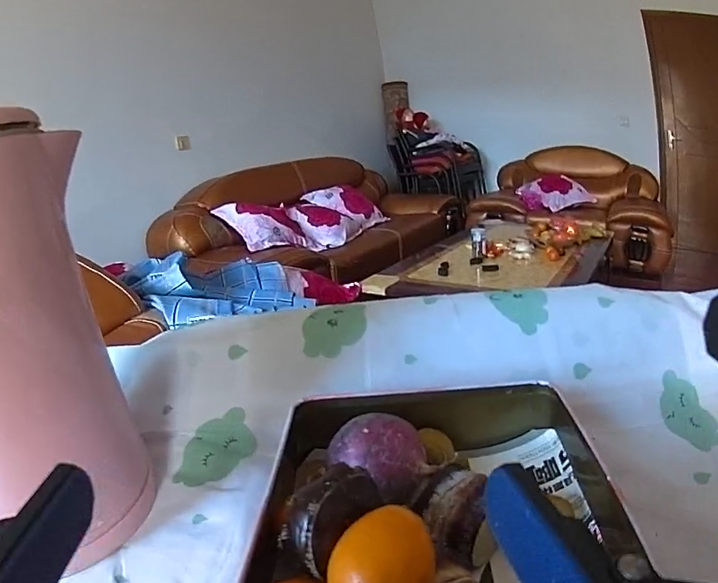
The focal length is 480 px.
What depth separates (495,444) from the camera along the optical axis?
0.27 metres

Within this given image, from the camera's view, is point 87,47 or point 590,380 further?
point 87,47

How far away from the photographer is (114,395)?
232 millimetres

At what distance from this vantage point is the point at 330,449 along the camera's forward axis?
0.735 ft

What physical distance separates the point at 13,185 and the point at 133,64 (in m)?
2.73

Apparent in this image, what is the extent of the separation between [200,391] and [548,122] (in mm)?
4283

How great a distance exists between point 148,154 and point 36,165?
2.63m

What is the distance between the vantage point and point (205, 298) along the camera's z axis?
126.0 cm

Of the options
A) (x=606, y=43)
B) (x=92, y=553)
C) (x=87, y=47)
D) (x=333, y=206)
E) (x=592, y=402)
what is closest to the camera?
(x=92, y=553)

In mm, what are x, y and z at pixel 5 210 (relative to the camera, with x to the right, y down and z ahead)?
(-150, -39, 161)

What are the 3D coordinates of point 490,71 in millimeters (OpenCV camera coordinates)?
(1272, -2034, 3948)

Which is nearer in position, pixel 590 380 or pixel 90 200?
pixel 590 380

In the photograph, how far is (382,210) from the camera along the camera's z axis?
349.4cm

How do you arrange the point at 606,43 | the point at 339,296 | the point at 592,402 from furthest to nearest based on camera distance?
the point at 606,43
the point at 339,296
the point at 592,402

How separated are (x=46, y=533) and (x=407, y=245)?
2.89m

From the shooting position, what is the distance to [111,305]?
3.459 ft

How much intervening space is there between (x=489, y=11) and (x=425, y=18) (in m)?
0.65

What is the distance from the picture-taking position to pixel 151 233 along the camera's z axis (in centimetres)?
247.9

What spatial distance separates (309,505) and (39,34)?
8.874 feet

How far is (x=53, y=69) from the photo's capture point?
74.92 inches

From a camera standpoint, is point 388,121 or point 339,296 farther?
point 388,121

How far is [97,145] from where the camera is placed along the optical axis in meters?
2.19

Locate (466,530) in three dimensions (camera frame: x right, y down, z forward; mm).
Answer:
(47, 96, 174)
